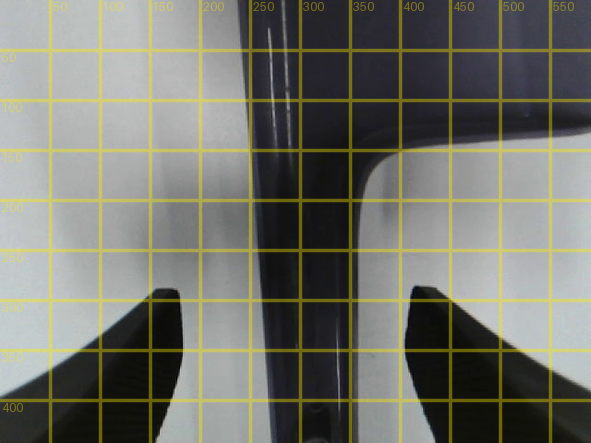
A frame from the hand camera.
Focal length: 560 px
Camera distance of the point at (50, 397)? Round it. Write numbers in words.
Eight centimetres
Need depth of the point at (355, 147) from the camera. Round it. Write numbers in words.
Sixteen centimetres
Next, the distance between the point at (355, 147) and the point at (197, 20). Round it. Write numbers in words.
Five centimetres
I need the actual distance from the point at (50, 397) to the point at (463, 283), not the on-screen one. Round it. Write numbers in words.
Twelve centimetres
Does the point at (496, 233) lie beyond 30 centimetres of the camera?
No
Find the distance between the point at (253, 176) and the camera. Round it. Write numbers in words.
Sixteen centimetres
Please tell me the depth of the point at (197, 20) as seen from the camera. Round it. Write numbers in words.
Fourteen centimetres
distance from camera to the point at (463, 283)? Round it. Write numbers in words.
Seventeen centimetres
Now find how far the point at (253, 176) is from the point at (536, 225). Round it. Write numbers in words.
Eight centimetres
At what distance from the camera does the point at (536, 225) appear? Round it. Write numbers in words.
Sixteen centimetres
